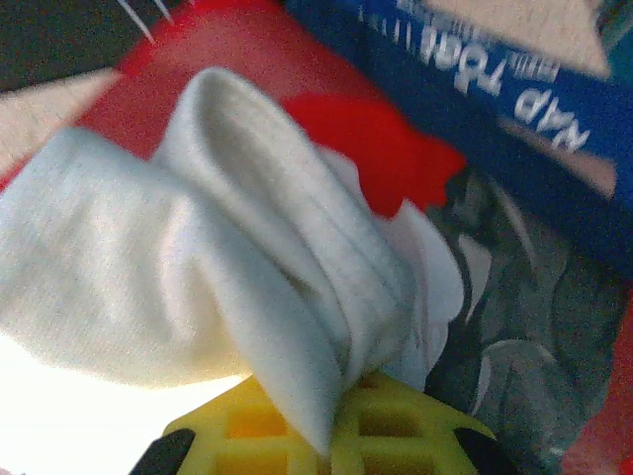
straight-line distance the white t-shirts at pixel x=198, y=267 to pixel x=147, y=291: 11mm
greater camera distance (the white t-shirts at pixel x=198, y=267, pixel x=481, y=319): pixel x=481, y=319
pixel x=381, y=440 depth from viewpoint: 60mm
